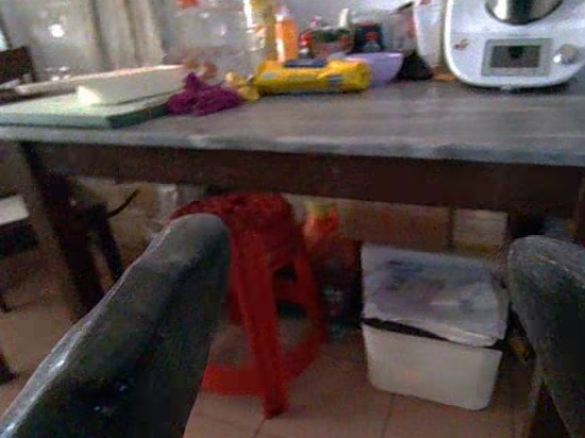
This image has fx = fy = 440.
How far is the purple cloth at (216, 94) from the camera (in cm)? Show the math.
Real span ≈ 12.1 cm
Edges: (176, 94), (239, 94)
Span in pixels = 239 - 176 = 63 px
Distance from the camera = focal length * real span / span in pixels = 440 * 12.1 / 63 = 84.5 cm
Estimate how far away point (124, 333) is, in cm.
6.2
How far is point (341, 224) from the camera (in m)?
1.196
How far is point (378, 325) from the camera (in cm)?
97.7
